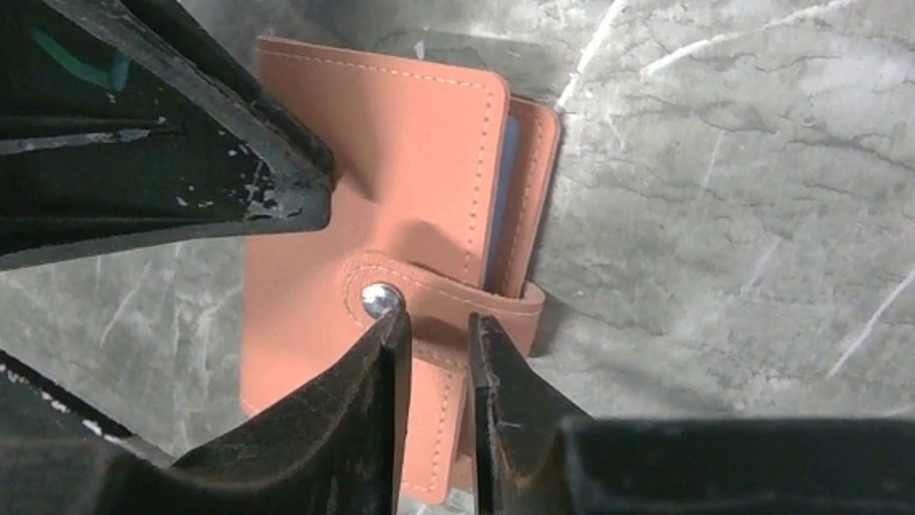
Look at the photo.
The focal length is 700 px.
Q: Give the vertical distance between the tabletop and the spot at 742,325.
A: roughly 0.0 centimeters
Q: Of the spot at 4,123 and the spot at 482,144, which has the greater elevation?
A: the spot at 4,123
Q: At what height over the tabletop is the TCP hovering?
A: roughly 2.7 centimeters
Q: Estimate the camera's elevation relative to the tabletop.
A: roughly 14.6 centimeters
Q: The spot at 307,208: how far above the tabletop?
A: roughly 3.3 centimeters
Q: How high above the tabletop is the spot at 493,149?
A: roughly 1.5 centimeters
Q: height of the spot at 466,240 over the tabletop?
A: roughly 1.5 centimeters
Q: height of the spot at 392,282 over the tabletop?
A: roughly 1.8 centimeters
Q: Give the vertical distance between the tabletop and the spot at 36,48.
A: roughly 7.1 centimeters
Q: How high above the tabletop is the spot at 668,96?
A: roughly 0.0 centimeters
